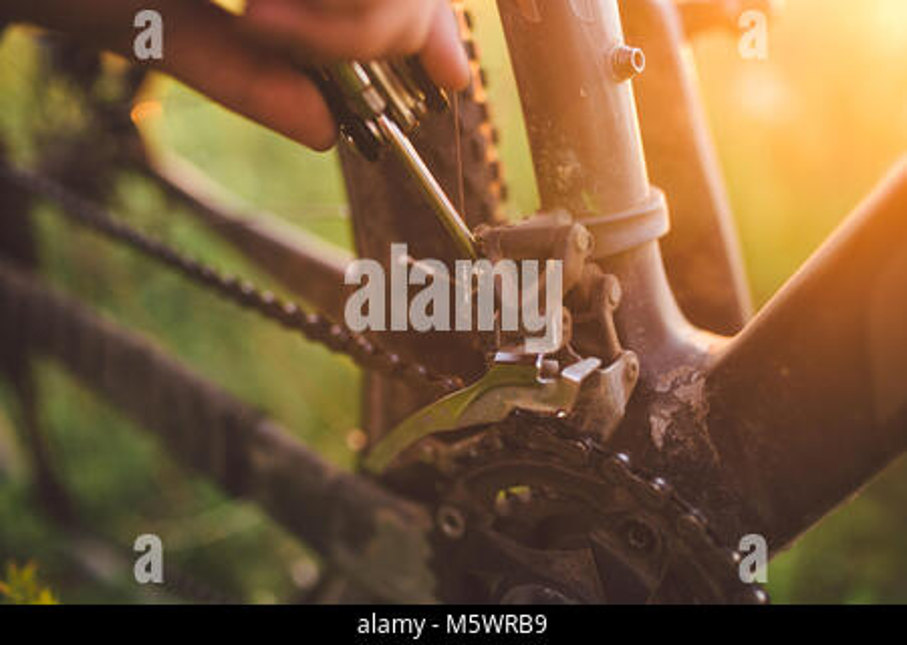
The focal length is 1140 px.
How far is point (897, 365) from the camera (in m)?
0.33
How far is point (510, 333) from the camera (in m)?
0.35
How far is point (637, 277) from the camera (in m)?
0.38
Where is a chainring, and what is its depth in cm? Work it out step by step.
Location: (561, 521)
Endpoints: (392, 472), (766, 597)
Size in pixels = √((766 − 392)² + (597 − 472)²) = 394 px
True size ≈ 12.8 cm
Depth = focal length × true size / size in pixels = 1140 × 12.8 / 394 = 37.0 cm
